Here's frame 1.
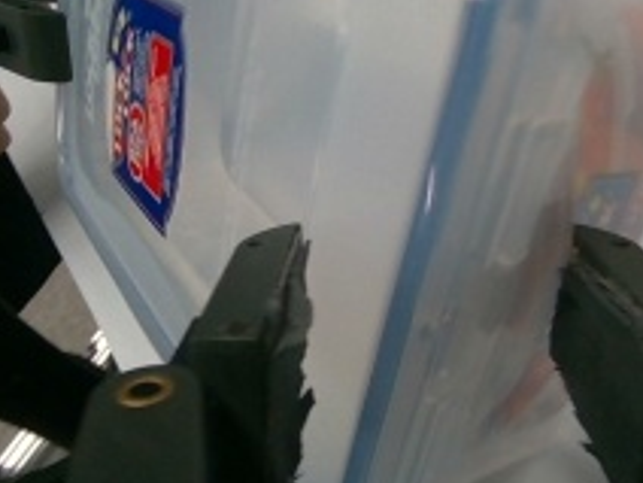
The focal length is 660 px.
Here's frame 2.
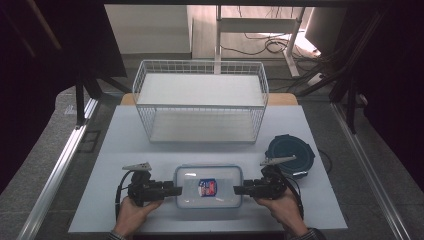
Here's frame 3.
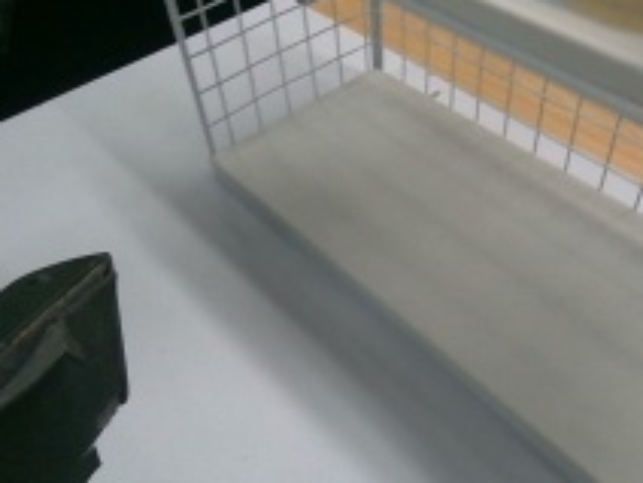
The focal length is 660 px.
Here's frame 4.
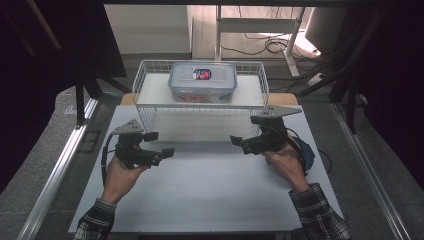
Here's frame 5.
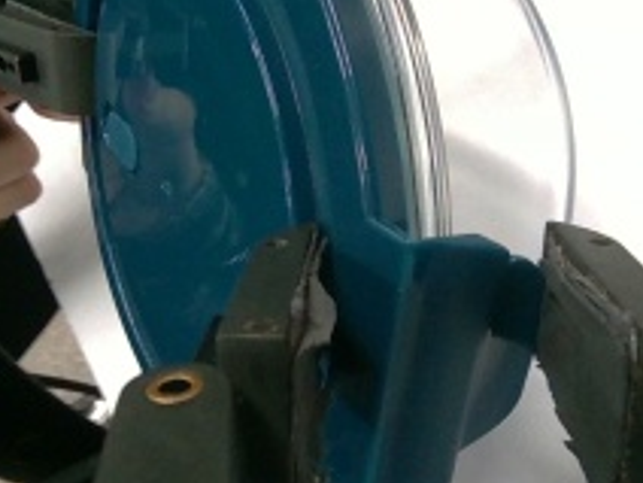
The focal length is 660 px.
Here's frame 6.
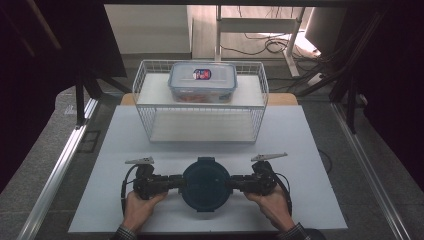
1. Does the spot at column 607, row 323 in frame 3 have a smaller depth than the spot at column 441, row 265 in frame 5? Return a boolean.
false
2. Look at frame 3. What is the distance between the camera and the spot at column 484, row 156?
0.425 metres
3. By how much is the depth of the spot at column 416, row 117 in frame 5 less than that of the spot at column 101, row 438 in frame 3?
0.244 metres
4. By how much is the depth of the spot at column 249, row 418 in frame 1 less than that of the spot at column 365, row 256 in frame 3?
0.307 metres
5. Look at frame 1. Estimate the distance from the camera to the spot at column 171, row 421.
0.063 metres
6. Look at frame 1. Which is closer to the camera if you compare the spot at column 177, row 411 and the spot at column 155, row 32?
the spot at column 177, row 411
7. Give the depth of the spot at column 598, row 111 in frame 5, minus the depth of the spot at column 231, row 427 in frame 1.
0.123 metres
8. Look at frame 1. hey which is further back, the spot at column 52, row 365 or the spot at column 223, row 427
the spot at column 52, row 365
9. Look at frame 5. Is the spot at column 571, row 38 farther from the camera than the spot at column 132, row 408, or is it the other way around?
the spot at column 571, row 38
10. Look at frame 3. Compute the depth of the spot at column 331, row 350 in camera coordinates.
0.355 metres
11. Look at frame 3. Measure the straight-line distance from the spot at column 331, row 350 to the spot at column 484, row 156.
0.167 metres
